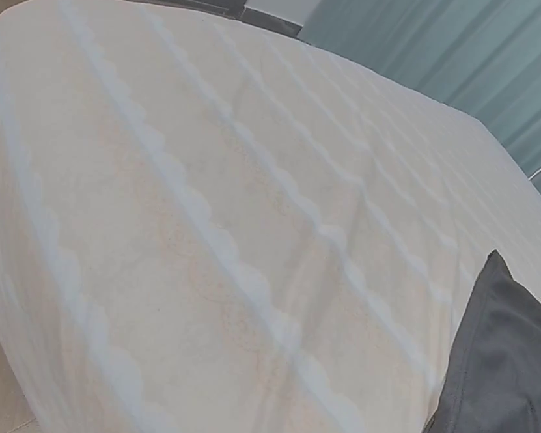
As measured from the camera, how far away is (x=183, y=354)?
0.14m

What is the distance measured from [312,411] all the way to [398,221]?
0.20 metres

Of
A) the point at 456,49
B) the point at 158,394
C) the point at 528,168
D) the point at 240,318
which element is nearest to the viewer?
the point at 158,394

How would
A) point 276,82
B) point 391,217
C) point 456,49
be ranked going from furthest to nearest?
1. point 456,49
2. point 276,82
3. point 391,217

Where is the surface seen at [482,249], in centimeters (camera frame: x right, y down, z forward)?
(25.4, 3.1, 35.6)

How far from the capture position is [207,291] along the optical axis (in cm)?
16.5

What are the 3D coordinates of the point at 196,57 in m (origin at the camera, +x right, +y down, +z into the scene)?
(-0.072, -0.148, 0.318)

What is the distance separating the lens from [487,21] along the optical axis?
4.522 ft

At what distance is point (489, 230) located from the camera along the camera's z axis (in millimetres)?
409

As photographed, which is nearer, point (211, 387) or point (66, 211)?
point (211, 387)

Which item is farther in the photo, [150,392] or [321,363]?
[321,363]

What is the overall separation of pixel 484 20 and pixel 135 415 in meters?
1.97

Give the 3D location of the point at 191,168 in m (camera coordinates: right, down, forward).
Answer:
(-0.048, -0.030, 0.216)

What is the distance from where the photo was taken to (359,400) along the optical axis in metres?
0.15

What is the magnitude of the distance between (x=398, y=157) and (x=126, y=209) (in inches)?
12.81

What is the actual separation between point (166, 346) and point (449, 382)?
0.18 m

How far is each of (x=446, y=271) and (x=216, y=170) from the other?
0.21m

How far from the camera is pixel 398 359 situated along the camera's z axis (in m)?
0.18

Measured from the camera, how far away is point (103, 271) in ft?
0.51

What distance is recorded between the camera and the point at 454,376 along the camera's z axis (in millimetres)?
187

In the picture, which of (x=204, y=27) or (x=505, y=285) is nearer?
(x=505, y=285)

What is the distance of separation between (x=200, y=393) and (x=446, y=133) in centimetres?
70.6

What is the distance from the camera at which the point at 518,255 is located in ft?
1.38
